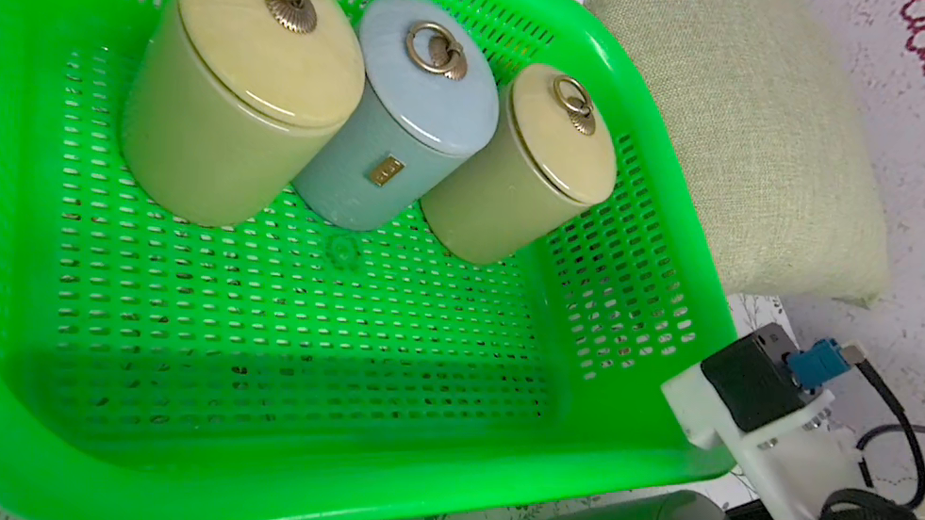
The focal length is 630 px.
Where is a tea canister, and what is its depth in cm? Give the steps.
Pixel: (246, 89)
Opposite edges: (147, 47), (334, 133)
Span in the image = √((334 − 147)² + (133 − 47)²) = 206 px
Real span ≈ 7.5 cm
Distance from the camera = focal length × real span ÷ span in the image = 630 × 7.5 ÷ 206 = 22.9 cm
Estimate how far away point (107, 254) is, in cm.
26.4
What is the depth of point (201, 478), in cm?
16.0
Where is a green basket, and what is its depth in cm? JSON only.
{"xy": [176, 384], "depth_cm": 25.9}
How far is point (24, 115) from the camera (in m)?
0.258
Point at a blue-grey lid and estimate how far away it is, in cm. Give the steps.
Pixel: (447, 113)
Opposite edges: (372, 4), (486, 143)
Span in the image = √((486 − 372)² + (143 − 4)²) = 180 px
Real span ≈ 7.7 cm
Distance from the camera = focal length × real span ÷ span in the image = 630 × 7.7 ÷ 180 = 26.9 cm
